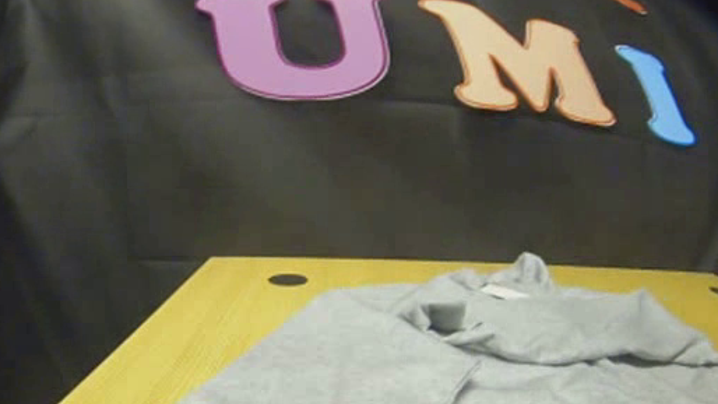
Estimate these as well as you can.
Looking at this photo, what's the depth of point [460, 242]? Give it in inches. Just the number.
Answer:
30.3
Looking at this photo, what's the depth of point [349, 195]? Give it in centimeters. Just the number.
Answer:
72.5
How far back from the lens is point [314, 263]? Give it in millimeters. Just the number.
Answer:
693
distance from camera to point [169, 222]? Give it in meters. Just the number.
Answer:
0.673
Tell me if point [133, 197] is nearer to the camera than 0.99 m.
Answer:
Yes.
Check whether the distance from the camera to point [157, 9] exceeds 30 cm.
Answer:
Yes.
